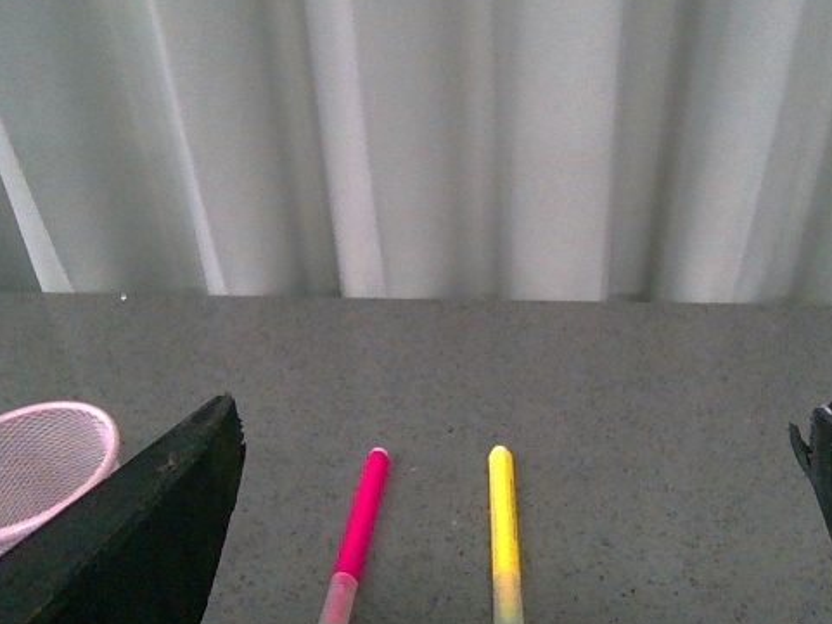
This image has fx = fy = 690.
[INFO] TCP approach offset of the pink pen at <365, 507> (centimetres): 21.5
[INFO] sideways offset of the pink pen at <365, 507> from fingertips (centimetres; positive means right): -6.5
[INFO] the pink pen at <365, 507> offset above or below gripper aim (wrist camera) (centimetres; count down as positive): 27.0
